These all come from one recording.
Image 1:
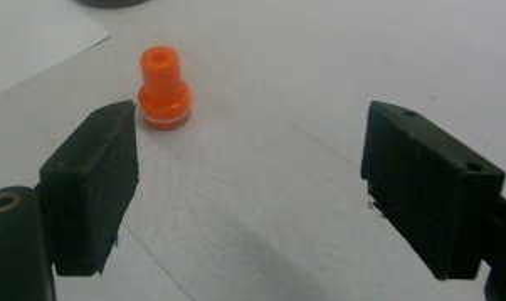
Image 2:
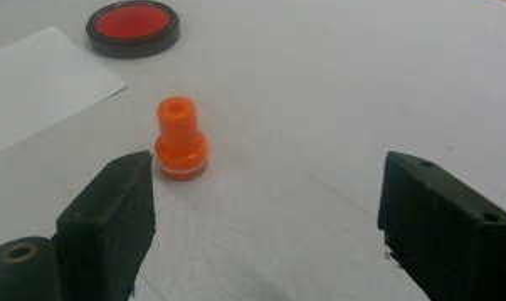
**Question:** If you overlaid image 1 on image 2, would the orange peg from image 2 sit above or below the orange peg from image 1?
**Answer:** below

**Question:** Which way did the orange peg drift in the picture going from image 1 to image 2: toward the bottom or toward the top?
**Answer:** toward the bottom

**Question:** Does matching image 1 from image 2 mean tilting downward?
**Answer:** yes

